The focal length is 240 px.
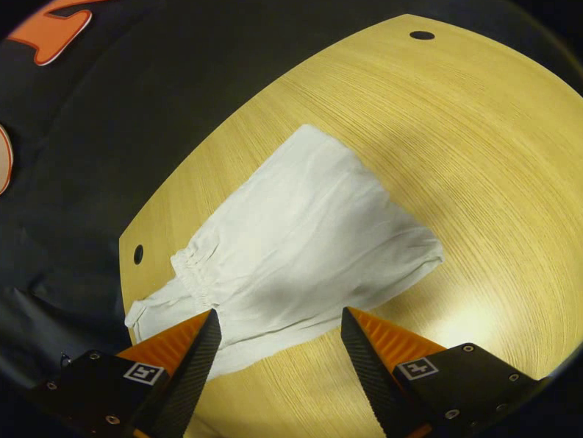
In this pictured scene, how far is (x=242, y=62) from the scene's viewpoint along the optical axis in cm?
36.7

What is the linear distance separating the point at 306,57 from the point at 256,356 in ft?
2.069

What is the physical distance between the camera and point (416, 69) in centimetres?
26.6

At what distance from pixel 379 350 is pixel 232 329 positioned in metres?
0.222

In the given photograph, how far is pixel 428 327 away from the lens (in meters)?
0.176

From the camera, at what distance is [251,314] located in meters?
0.247

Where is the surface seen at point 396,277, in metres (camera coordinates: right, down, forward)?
(0.092, 0.058, 0.186)

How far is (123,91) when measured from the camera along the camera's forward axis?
287mm

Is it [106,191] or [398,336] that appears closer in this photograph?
[398,336]

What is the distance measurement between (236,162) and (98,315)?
32.03 inches

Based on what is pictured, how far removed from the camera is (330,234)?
0.215 m

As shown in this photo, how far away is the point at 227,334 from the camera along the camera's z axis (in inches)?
10.36

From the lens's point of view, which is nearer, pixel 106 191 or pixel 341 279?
pixel 341 279

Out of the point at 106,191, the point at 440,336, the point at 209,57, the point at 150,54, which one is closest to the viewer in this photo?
the point at 440,336

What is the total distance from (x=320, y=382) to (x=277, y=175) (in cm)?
28.8

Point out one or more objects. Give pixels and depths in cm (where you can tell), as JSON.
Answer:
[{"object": "wooden counter", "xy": [501, 187]}, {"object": "trousers", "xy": [303, 253], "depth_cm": 22.7}, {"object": "gathered elastic waist", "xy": [191, 271], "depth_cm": 30.2}]

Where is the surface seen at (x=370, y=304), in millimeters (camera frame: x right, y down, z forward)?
(75, 90, 198)

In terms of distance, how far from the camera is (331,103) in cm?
33.2
